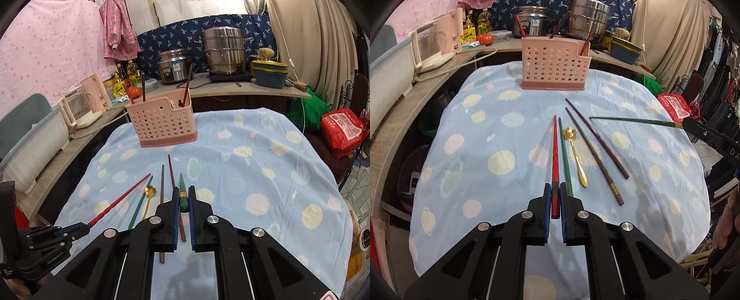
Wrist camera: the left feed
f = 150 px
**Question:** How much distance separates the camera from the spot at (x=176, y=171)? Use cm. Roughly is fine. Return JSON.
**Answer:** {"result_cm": 35}

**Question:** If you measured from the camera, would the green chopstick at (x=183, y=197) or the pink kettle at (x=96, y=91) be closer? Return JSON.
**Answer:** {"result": "green chopstick"}

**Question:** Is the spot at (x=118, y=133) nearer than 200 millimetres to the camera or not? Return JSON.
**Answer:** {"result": false}

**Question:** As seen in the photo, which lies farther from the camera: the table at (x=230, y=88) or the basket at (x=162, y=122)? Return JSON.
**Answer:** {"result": "table"}

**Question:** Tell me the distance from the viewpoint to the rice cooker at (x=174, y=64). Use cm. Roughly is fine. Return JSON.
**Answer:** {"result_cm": 89}

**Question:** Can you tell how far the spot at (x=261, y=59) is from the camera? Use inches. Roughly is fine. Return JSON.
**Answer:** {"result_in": 31}

